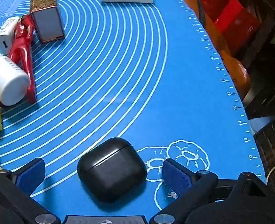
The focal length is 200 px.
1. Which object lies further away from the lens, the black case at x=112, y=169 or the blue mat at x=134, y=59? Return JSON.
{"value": "blue mat"}
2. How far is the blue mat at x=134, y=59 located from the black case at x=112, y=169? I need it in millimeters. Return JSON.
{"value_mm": 140}
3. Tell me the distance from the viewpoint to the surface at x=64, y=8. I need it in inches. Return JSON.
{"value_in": 11.7}
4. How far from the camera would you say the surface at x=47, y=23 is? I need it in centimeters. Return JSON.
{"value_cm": 22.0}
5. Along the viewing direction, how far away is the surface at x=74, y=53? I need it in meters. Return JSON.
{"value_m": 0.234}
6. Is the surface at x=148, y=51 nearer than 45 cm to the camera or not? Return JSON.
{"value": true}
